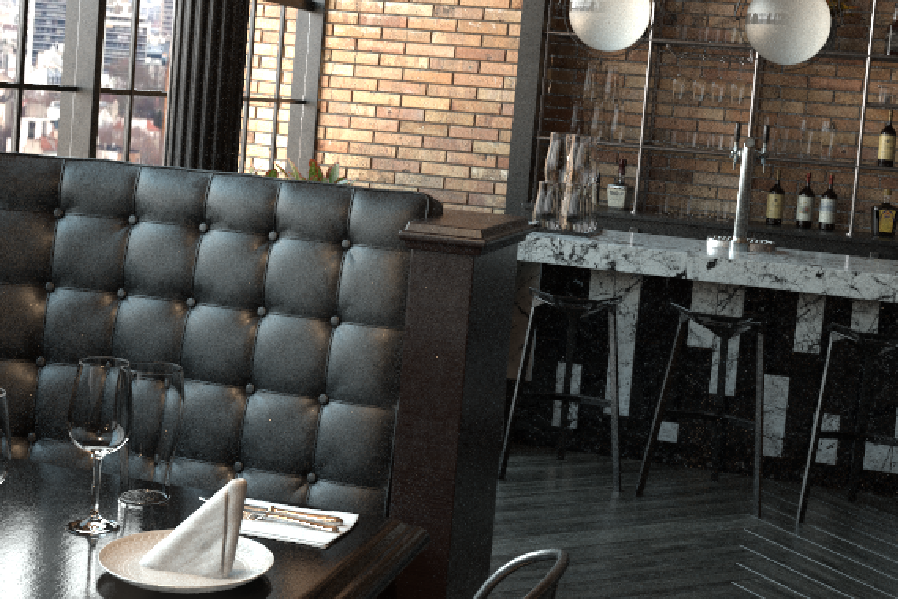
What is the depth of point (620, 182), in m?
7.603
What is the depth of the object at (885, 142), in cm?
733.2
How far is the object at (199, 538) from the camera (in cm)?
187.8
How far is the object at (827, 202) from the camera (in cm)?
742.1
